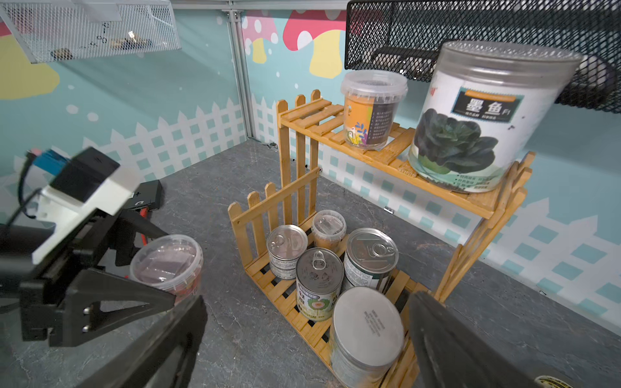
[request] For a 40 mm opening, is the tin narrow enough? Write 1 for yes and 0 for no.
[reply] 0
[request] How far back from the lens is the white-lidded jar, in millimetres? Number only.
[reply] 261
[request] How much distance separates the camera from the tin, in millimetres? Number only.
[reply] 324
